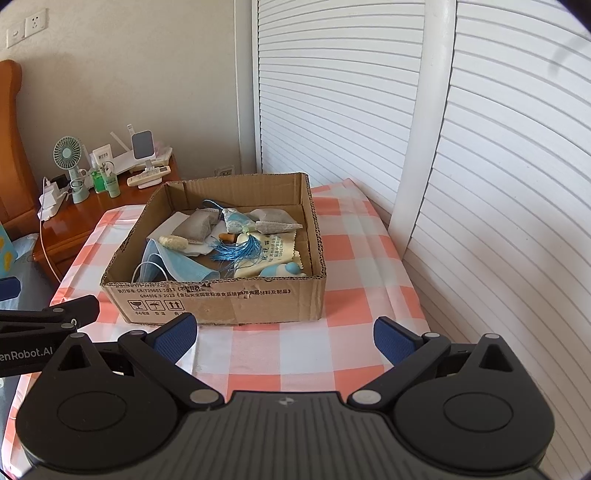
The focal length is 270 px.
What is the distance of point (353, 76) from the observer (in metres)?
0.451

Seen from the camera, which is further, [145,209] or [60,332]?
[145,209]

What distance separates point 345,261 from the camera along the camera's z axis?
15.51 inches

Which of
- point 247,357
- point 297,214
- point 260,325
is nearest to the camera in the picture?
point 247,357

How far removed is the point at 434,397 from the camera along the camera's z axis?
5.2 cm

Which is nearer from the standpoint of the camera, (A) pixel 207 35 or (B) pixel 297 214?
(B) pixel 297 214

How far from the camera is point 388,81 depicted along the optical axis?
0.381 m

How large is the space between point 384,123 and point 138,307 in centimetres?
48.2

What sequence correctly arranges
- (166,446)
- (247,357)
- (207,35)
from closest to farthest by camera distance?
(166,446)
(247,357)
(207,35)

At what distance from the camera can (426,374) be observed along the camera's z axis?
0.067 metres

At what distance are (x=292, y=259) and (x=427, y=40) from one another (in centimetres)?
36.0

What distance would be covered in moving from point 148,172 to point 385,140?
0.641 metres

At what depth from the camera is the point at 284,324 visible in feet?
1.047

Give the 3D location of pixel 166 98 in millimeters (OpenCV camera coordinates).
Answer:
(-426, -554, 801)

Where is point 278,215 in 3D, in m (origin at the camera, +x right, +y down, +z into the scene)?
(-0.011, -0.057, 0.408)

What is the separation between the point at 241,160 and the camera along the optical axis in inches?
43.18

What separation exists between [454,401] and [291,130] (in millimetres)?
813

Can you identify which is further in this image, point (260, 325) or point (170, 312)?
point (260, 325)

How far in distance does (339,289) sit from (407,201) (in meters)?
0.185

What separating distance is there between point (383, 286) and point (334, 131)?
1.297 ft

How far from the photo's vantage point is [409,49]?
31.0 cm

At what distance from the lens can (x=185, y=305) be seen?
0.931ft

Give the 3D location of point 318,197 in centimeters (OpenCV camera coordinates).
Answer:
(6.3, -10.8, 52.3)
